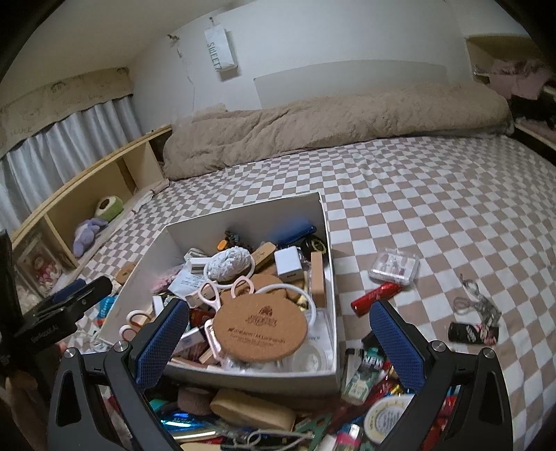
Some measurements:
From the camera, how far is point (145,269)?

13 inches

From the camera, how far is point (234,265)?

12 inches

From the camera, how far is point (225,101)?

42 inches

